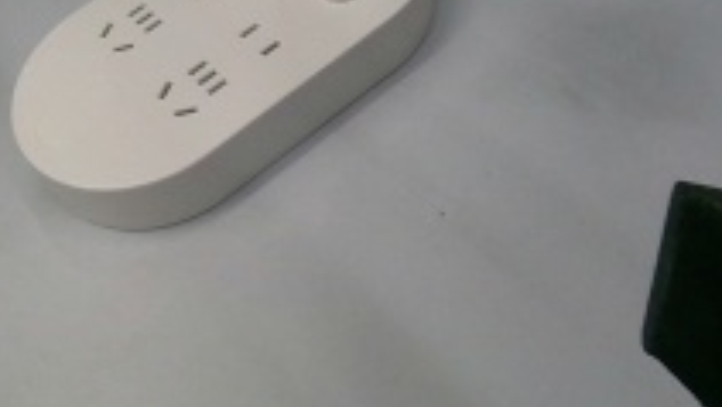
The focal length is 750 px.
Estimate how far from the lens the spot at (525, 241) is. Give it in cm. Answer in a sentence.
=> The spot at (525, 241) is at a depth of 25.1 cm.
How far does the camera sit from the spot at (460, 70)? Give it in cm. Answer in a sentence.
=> The distance from the camera to the spot at (460, 70) is 28.9 cm.
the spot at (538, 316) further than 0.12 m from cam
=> Yes
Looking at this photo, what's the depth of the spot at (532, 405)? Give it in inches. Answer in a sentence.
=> Looking through the camera, the spot at (532, 405) is about 8.9 in away.
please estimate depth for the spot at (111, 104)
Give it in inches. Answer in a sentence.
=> From where the picture was taken, the spot at (111, 104) is about 10.1 in away.
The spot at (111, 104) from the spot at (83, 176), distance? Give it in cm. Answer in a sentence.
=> The distance from the spot at (111, 104) to the spot at (83, 176) is 3.1 cm.
